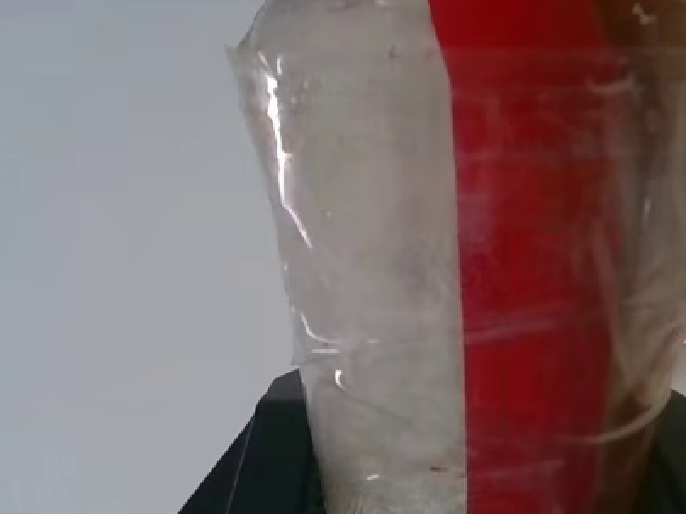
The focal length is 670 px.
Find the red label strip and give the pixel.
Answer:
[511,318]

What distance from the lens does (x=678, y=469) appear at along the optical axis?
0.063m

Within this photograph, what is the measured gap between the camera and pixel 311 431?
0.235ft

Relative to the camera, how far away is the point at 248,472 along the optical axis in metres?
0.068

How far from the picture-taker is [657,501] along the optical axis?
6.3cm

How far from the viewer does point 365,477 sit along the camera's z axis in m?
0.066

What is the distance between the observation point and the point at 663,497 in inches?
2.44

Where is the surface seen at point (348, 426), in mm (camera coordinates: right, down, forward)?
(1, 17, 66)

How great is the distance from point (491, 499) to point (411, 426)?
1.1 cm

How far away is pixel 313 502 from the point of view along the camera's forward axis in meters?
0.067

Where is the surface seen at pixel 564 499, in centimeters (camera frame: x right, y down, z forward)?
(2.2, 2.4, 6.3)

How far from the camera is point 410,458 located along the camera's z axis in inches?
2.51
